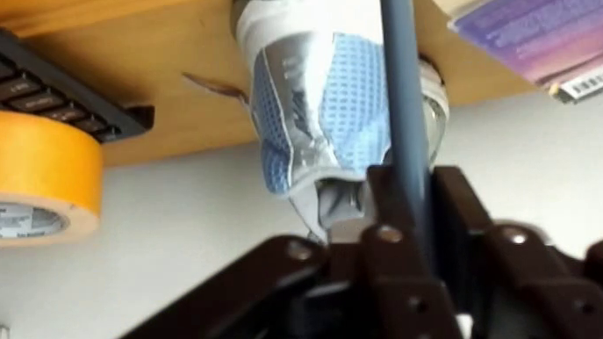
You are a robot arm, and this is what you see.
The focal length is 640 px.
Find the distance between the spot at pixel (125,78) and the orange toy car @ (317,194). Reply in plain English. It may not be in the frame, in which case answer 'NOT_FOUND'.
NOT_FOUND
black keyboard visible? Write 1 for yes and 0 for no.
1
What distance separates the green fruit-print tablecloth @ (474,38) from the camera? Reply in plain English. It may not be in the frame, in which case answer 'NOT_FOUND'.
NOT_FOUND
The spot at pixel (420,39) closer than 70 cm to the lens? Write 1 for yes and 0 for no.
1
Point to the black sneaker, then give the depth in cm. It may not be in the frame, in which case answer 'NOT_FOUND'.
NOT_FOUND
